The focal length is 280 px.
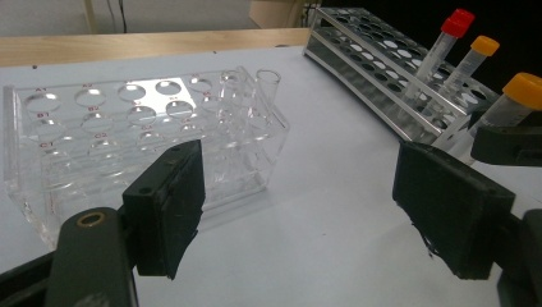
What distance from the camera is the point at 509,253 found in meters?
0.063

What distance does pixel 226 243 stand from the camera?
0.663 feet

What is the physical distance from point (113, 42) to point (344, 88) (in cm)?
32.7

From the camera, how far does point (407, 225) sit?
0.831 feet

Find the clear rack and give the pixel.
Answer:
(128,128)

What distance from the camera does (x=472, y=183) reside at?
6.9 centimetres

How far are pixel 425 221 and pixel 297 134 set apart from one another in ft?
0.735

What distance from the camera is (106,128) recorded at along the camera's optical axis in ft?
0.519

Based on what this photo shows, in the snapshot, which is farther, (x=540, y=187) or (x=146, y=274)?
(x=540, y=187)

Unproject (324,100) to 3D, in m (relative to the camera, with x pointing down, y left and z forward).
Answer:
(-0.070, -0.070, 0.365)

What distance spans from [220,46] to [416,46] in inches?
11.23

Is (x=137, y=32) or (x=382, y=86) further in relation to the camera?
(x=137, y=32)

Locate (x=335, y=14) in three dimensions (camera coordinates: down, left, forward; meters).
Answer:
(-0.196, -0.091, 0.391)

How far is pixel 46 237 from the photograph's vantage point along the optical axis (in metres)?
0.153

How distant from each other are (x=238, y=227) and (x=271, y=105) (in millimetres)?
96

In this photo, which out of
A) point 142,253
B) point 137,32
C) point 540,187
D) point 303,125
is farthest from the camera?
point 137,32

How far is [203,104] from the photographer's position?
193 millimetres

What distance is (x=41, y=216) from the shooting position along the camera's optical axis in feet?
0.492
